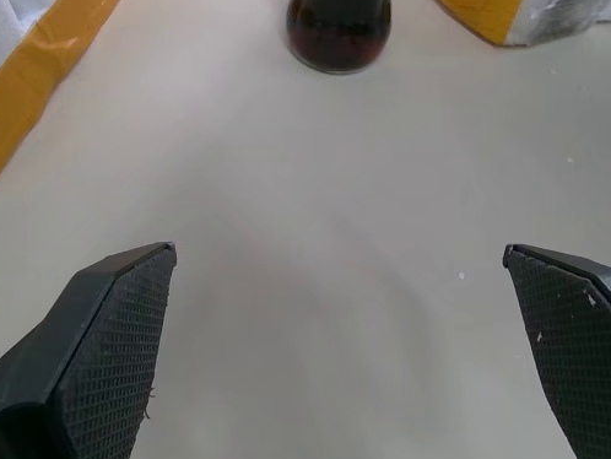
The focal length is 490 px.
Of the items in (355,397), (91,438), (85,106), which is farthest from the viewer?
(85,106)

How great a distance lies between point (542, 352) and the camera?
8.9 cm

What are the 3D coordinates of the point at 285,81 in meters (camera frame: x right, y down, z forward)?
(-0.010, -0.071, 0.230)

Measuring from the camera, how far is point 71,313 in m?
0.067

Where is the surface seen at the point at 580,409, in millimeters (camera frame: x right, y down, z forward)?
(44, 29, 77)

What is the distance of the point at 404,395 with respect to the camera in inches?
6.32

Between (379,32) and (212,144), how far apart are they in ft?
0.350

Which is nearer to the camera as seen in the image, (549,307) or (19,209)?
(549,307)

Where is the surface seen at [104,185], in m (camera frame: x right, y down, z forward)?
(-0.081, -0.018, 0.194)

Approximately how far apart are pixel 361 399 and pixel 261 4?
206mm

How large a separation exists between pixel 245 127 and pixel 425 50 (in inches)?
4.09

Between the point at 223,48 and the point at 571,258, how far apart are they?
0.655 ft

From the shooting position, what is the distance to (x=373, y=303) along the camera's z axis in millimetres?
177

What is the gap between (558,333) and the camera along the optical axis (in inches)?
3.29

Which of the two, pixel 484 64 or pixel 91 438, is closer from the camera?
pixel 91 438

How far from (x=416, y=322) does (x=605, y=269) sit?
99 millimetres

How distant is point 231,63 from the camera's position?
0.769ft

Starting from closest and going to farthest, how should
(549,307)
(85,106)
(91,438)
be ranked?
(91,438) < (549,307) < (85,106)

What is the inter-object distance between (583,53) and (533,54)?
2.9 cm

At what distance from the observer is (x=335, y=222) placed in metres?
0.193

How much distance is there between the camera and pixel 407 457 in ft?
0.491

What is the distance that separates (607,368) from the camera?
70mm
